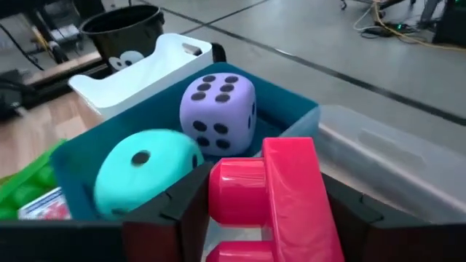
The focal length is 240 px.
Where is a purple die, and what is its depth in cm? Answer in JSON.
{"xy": [218, 105], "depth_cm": 25.3}
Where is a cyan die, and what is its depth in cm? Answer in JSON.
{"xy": [145, 171], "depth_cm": 19.9}
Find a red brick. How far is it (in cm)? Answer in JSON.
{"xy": [292, 196], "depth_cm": 7.4}
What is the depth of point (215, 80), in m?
0.287
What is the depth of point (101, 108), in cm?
28.6
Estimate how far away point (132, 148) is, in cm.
22.0
